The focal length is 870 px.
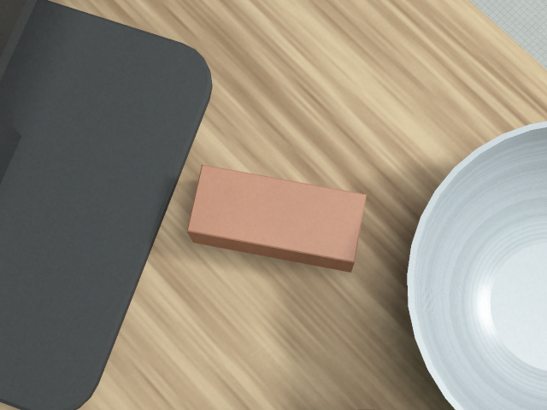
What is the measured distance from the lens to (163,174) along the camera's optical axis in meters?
0.479

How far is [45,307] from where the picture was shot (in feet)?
1.517

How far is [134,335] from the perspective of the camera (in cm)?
46.8

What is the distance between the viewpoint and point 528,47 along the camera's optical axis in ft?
4.670

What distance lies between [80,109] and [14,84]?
0.136 ft

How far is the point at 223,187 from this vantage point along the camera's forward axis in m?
0.455

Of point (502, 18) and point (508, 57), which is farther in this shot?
point (502, 18)

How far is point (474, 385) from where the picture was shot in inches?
17.20

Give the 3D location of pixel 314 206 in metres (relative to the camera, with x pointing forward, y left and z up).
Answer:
(0.452, -0.021, -0.001)

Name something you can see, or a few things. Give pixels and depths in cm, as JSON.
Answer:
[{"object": "block", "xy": [276, 218], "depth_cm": 45.1}]

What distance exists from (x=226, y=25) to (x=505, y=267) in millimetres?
211

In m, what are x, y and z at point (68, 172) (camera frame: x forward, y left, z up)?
(0.481, 0.113, 0.018)

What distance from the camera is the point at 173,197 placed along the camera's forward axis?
0.486m

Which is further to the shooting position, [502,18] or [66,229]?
[502,18]

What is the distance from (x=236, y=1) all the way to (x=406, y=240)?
0.173 metres

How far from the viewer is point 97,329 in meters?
0.459

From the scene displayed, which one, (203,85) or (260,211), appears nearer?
(260,211)

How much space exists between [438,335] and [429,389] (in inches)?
1.41
